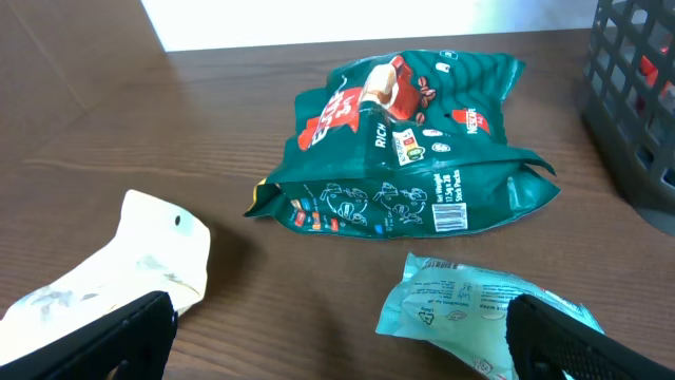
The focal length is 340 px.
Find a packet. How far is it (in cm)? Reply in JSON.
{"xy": [402, 167], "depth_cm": 23.1}
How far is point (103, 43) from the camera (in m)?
0.556
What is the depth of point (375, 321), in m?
0.234
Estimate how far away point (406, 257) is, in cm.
26.7
